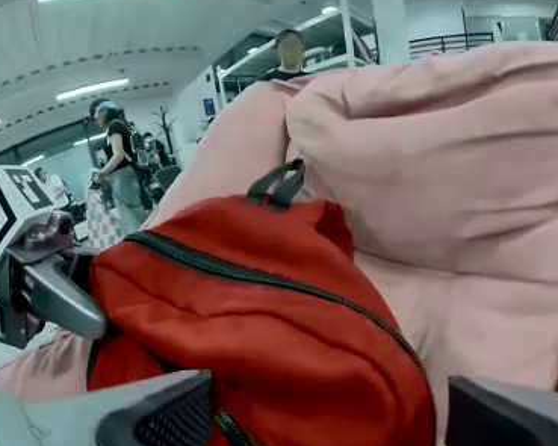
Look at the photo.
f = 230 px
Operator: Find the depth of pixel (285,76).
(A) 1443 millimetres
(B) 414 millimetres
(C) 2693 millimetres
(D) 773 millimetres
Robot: A
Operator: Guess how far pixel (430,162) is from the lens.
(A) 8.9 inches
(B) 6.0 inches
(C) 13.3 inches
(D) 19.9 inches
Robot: B
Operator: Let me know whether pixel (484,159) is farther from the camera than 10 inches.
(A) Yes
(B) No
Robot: B
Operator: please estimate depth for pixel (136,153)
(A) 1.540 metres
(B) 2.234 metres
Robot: B
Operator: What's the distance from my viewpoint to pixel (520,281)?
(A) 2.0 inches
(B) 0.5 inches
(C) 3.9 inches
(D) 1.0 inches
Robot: C
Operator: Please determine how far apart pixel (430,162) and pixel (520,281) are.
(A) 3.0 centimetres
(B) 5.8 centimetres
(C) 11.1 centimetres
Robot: C
